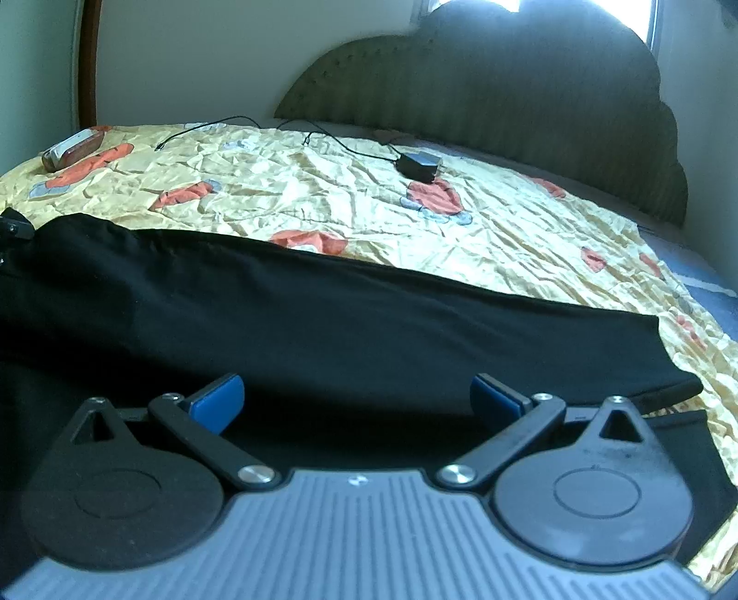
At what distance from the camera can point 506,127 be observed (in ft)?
3.381

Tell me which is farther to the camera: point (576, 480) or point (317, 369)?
point (317, 369)

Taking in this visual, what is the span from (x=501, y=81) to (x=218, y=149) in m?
0.953

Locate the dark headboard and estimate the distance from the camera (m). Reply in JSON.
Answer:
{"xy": [507, 106], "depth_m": 0.985}

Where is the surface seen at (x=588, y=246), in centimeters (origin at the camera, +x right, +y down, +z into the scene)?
(38.5, -7.4, 47.4)

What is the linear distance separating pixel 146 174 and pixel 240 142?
21.2 cm

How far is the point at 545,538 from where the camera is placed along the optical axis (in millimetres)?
36

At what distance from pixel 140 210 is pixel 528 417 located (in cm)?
41.8

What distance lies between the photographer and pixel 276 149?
0.566m

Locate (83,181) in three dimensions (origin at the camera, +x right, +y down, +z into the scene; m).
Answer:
(-0.414, -0.166, 0.377)

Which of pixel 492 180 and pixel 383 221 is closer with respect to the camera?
pixel 383 221

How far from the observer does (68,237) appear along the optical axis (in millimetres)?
232

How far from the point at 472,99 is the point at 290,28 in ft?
2.096

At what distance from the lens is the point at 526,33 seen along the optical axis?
82.1 cm

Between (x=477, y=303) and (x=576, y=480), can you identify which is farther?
(x=477, y=303)

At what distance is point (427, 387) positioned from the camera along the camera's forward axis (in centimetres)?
20.2

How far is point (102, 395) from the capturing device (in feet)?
0.511

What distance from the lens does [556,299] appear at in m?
0.327
